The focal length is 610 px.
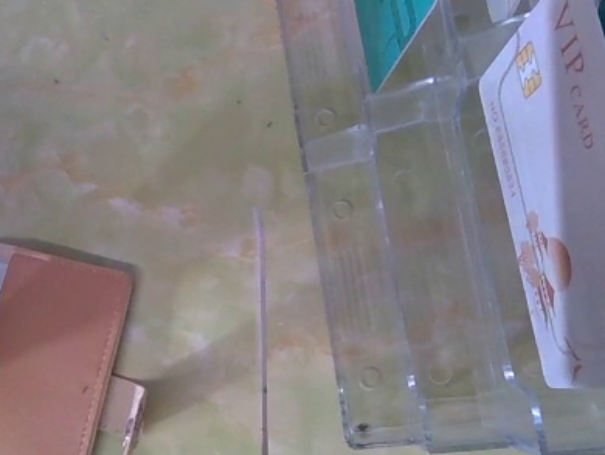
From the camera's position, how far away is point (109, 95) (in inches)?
10.33

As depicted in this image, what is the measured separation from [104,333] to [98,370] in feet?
0.050

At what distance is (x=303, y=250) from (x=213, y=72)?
86 millimetres

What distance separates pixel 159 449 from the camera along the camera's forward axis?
8.91 inches

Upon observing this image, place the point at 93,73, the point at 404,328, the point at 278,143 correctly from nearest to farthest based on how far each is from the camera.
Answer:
the point at 404,328
the point at 278,143
the point at 93,73

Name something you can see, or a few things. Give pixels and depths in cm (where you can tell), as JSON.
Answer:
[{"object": "thin credit card", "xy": [261, 350], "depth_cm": 22.4}, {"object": "clear rack", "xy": [436, 286]}, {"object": "holder", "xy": [50, 379], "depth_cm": 24.1}]

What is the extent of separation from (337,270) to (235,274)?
40 mm

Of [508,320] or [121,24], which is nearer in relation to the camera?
[508,320]

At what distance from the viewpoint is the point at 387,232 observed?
0.222m

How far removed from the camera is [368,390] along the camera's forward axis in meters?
0.213

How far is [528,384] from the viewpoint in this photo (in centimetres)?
19.7

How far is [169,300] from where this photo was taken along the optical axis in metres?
0.237

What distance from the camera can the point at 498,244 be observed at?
0.681 ft

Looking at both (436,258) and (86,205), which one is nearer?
(436,258)

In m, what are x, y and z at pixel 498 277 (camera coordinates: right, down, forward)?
(0.065, 0.017, 0.207)

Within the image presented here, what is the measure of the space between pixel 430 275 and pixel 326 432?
6.7cm

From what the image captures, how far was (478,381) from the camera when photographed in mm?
204

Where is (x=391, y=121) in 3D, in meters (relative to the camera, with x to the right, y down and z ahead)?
(0.032, -0.039, 0.228)
